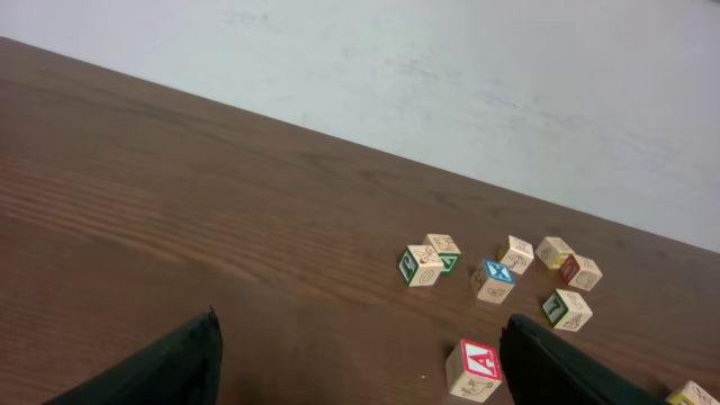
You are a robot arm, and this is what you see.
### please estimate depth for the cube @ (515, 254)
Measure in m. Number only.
0.422

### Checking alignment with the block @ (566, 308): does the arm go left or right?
right

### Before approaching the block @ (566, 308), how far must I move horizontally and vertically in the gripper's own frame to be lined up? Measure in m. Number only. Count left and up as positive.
(-0.205, -0.183)

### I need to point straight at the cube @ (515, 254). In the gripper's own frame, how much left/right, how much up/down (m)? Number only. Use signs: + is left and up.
(-0.177, -0.167)

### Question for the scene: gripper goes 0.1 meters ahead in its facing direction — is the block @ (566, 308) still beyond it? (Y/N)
Y

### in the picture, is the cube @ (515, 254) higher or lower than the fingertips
higher

